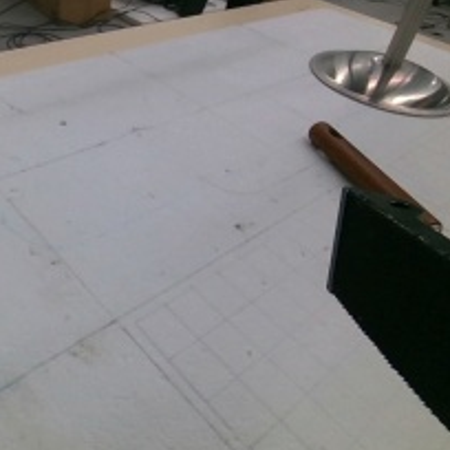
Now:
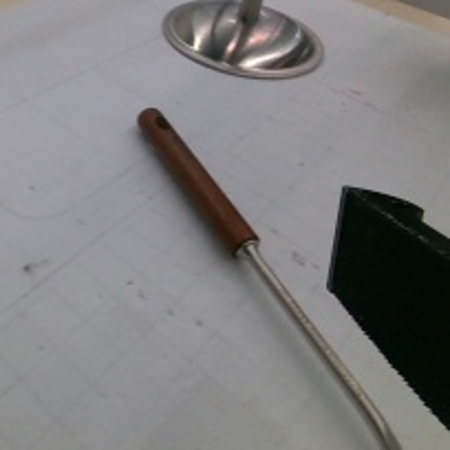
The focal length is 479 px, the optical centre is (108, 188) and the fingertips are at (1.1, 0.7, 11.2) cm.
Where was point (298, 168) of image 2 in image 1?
out of view
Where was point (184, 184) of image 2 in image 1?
[360, 182]
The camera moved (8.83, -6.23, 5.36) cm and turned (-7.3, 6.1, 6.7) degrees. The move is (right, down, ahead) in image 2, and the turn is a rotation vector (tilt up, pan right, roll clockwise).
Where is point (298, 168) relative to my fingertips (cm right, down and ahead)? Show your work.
In image 1: out of view, so can't triangulate
Depth by eye ≈ 31.5 cm
Right of the camera = (x - centre x) * depth / focal length = (298 - 108) * 31.5 / 479 = 12.5 cm
Down from the camera = (y - centre y) * depth / focal length = (168 - 188) * 31.5 / 479 = -1.3 cm
Offset = (right, down, depth) - fingertips = (12.5, -1.3, 31.5) - (1.1, 0.7, 11.2) = (11.4, -2.0, 20.3) cm
Is that point where the fingertips would close? no
